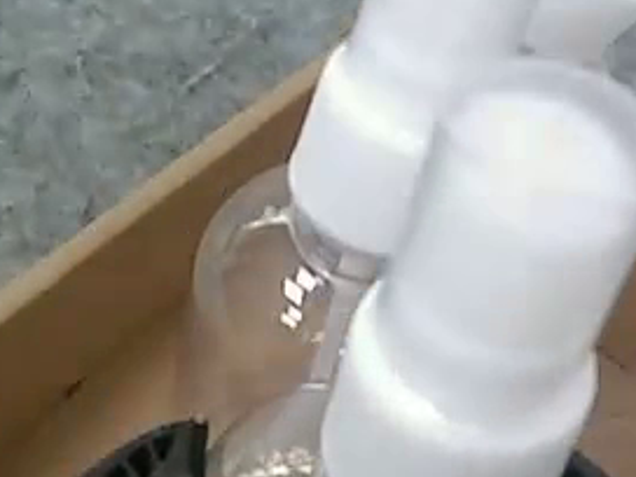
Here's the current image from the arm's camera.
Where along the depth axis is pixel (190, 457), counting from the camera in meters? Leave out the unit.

0.124

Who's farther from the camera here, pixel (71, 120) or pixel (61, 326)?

pixel (71, 120)

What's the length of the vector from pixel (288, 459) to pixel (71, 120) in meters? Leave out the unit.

0.238

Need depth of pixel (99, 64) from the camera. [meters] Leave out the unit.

0.352

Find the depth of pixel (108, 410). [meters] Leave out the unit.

0.282

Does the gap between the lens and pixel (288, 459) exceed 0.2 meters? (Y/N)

N

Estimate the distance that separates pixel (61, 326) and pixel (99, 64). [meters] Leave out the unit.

0.124

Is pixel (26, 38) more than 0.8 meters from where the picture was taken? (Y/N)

N

